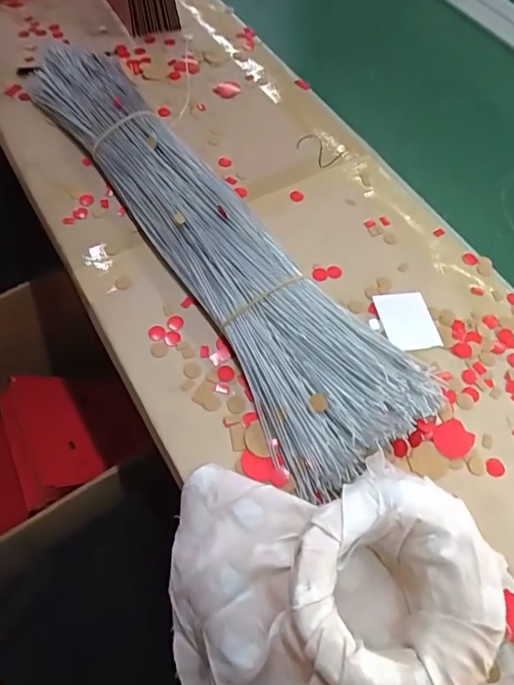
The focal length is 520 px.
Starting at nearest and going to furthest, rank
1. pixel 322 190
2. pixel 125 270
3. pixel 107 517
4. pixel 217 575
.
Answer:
pixel 217 575 → pixel 125 270 → pixel 322 190 → pixel 107 517

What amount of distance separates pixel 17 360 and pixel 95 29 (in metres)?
0.510

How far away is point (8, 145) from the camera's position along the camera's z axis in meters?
0.554

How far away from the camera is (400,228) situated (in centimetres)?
50.0

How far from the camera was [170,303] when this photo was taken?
0.446 metres

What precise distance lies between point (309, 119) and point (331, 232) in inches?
9.88

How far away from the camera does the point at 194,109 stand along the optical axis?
580 mm

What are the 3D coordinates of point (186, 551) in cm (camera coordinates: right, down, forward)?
(-4.8, 14.0, 34.7)

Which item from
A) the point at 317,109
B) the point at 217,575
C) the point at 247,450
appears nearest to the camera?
the point at 217,575

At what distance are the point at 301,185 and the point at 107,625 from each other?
45.3cm

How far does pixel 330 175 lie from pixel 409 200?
85 millimetres

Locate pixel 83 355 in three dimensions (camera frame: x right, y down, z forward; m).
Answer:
(-0.289, 0.021, 0.863)

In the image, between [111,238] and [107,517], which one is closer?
[111,238]

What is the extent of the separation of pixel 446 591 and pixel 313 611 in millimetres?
75

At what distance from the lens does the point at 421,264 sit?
18.68 inches

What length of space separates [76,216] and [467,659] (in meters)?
0.467

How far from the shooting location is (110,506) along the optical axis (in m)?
0.610

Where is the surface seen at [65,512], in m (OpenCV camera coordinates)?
(-0.227, 0.202, 0.617)

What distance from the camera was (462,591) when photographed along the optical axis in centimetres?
28.1

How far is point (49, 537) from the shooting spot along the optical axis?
0.577 meters

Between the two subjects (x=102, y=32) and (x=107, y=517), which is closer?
(x=107, y=517)

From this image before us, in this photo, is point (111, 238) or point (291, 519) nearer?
point (291, 519)

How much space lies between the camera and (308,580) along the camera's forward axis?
0.287 metres
